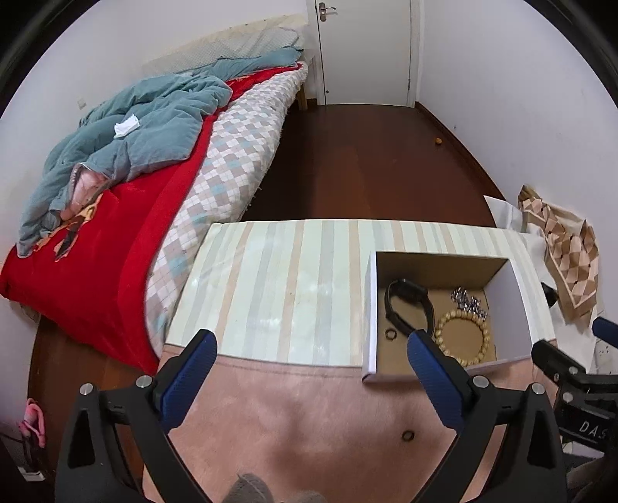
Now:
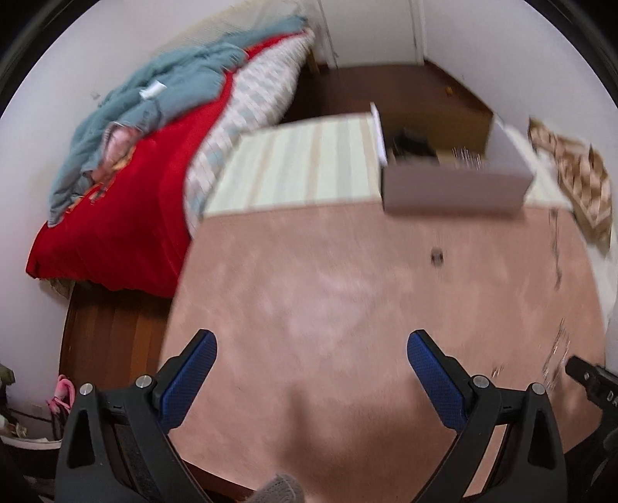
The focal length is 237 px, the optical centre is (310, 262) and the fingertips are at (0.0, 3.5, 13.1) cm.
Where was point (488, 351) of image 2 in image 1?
out of view
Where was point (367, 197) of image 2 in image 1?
[346, 367]
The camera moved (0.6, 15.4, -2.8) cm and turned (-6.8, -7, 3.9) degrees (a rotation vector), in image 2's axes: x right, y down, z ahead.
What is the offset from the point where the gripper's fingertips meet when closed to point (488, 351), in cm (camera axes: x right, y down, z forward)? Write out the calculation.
Match in image 1: out of view, so can't triangulate
Estimated depth: about 16.1 cm
Right of the camera: about 16.3 cm
Down from the camera: about 8.1 cm
From the fingertips = (right, down, depth) - fingertips = (16.3, 8.1, 16.1) - (0.0, 3.5, 13.1) = (16.3, 4.6, 3.0) cm
Between the fingers? no
